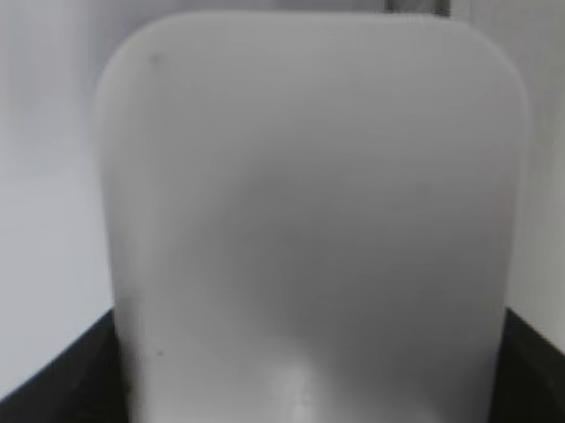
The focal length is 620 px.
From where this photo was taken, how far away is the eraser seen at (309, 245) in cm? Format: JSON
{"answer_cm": 9.6}
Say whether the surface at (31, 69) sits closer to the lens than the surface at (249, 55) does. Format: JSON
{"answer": false}
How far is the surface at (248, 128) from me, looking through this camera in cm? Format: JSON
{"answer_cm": 9.0}
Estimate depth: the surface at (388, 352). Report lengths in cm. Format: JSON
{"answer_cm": 10.1}
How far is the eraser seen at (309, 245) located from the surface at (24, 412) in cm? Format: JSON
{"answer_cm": 4.4}
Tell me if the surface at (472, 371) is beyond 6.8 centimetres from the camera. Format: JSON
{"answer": true}
